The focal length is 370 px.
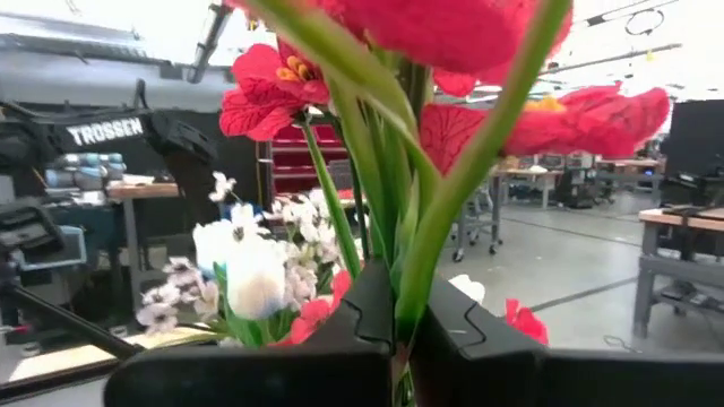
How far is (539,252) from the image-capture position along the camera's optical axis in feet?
13.401

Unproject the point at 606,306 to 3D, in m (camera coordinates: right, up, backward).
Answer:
(1.876, -0.787, -2.796)

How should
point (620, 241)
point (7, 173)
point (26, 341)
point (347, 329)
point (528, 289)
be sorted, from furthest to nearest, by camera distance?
point (620, 241) → point (528, 289) → point (26, 341) → point (7, 173) → point (347, 329)

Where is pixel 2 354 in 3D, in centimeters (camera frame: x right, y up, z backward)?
(-204.3, -84.5, -205.7)

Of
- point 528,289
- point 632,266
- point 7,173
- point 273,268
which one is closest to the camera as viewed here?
point 273,268

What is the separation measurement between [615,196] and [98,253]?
20.875 feet

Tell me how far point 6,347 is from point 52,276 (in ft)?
1.439

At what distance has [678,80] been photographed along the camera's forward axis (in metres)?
3.782

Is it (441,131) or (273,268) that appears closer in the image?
(441,131)

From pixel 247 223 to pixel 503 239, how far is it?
15.270 ft

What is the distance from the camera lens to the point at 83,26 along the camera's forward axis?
3.845 metres

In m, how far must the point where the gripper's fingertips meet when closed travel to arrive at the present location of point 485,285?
3.375

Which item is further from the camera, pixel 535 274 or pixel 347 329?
pixel 535 274

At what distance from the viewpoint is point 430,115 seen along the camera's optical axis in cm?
8.5

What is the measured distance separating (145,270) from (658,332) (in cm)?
351.2

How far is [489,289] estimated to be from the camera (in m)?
3.126

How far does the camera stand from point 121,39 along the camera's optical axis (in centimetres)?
396.5

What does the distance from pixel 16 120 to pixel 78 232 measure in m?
2.193

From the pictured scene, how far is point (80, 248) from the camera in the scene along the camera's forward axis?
7.001 ft

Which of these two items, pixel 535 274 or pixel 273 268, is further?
pixel 535 274

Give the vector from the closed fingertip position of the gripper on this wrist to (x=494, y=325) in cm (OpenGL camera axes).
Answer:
(1.3, -0.3, 4.4)

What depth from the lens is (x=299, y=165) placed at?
4.345m

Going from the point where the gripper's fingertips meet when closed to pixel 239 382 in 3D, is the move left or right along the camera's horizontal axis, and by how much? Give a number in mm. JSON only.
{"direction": "left", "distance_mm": 23}

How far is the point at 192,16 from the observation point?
3.354 metres

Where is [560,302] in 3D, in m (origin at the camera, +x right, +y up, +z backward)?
(1.561, -0.773, -2.883)

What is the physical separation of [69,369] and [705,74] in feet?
17.181

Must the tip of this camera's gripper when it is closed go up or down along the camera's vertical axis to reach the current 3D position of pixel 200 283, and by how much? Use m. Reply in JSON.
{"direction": "down", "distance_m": 0.053}
